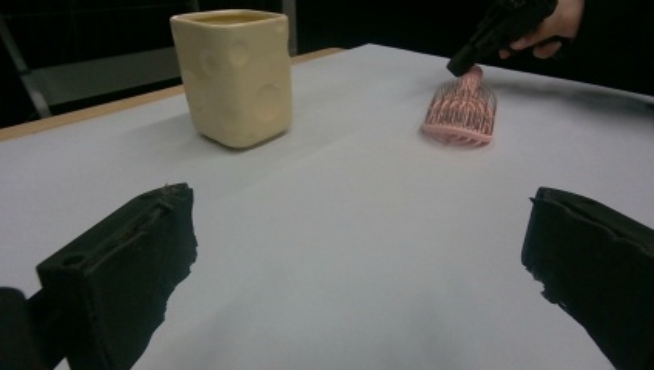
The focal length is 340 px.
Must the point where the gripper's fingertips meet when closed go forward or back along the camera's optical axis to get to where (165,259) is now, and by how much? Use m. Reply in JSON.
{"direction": "back", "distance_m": 0.037}

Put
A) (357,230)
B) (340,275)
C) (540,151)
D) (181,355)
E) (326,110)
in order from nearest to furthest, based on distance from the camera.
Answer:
1. (181,355)
2. (340,275)
3. (357,230)
4. (540,151)
5. (326,110)

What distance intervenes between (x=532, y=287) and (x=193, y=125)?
13.32 inches

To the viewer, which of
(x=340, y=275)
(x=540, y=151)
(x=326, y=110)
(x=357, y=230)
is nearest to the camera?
(x=340, y=275)

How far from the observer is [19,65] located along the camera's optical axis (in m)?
1.260

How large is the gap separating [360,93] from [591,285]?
41.7 cm

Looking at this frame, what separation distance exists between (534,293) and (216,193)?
0.223 meters

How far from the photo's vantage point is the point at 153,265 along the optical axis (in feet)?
0.236

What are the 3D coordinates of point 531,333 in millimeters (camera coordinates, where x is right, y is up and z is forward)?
(103, -75, 168)

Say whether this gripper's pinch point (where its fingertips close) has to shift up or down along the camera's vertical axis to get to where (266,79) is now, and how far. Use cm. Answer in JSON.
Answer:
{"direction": "up", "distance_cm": 10.1}

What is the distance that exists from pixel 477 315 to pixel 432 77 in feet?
1.417

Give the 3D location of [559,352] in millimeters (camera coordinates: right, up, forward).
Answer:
(112, -80, 160)

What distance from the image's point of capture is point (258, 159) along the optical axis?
307mm

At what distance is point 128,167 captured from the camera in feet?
0.954

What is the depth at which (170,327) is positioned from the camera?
167 millimetres

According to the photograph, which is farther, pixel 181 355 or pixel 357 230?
pixel 357 230

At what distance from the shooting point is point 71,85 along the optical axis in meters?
1.428

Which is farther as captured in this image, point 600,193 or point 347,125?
point 347,125

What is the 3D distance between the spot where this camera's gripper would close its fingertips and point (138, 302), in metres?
0.068

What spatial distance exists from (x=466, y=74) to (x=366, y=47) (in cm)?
30.0

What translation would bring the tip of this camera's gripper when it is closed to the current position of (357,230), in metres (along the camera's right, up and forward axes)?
(0.011, -0.023, 0.116)

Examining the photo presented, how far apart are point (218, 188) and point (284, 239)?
3.24 inches

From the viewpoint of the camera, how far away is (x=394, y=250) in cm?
21.4

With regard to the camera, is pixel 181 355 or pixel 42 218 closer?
pixel 181 355

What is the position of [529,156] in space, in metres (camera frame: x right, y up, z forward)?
(0.195, 0.028, 0.320)

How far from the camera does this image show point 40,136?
1.110ft

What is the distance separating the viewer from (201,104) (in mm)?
306
